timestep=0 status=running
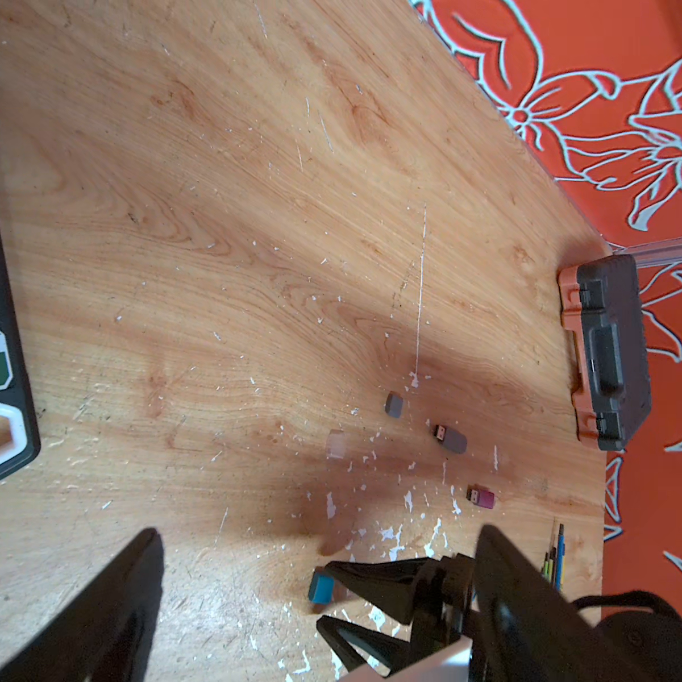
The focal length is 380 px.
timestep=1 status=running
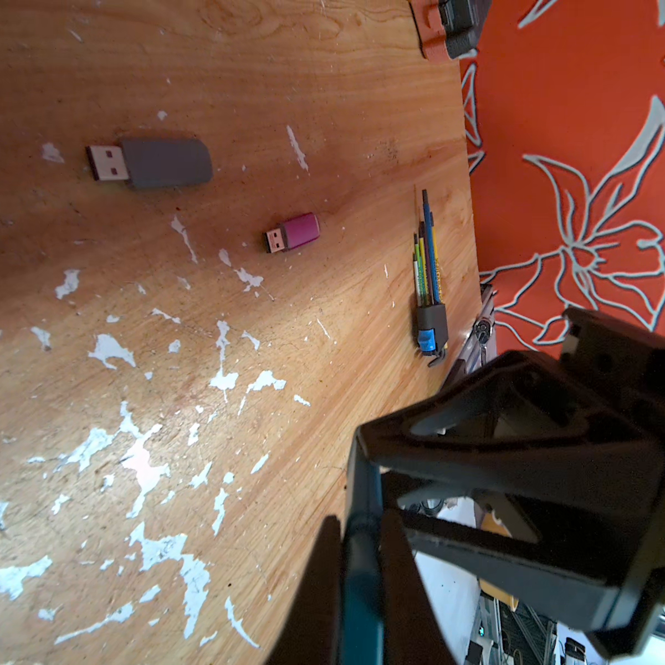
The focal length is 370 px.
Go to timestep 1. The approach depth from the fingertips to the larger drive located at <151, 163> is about 106 millimetres.
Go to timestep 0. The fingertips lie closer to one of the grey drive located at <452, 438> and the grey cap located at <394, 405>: the grey cap.
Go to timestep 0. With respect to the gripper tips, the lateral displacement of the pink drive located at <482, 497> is 180 millimetres right.
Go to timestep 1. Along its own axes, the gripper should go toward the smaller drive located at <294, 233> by 41 millimetres left and 30 millimetres up.
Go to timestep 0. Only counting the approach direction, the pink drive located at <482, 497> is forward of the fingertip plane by 235 millimetres.
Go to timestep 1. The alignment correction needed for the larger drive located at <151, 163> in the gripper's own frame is 88 millimetres left and 73 millimetres up.
